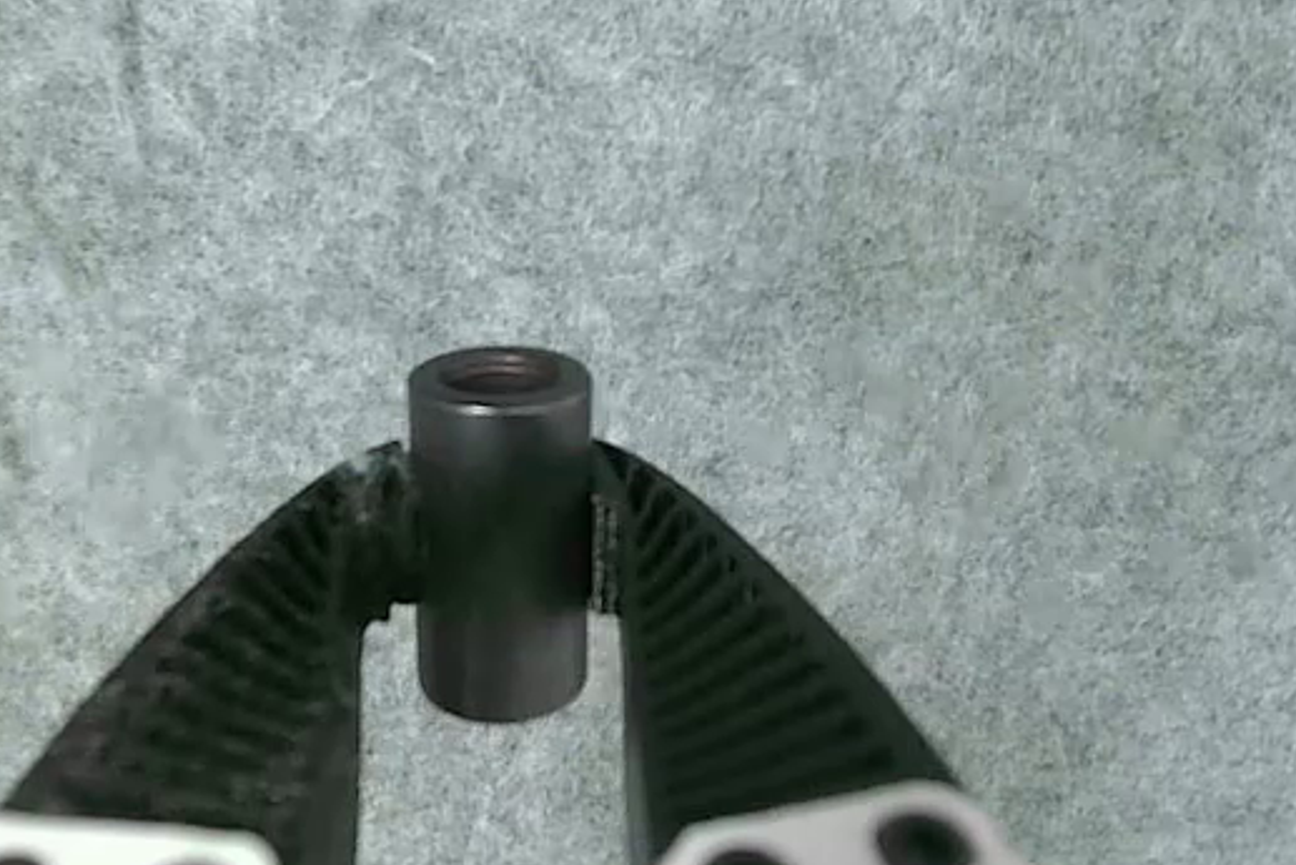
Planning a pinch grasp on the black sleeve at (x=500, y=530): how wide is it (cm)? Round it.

About 2 cm.

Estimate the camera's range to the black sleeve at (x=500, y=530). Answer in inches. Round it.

About 5 in.

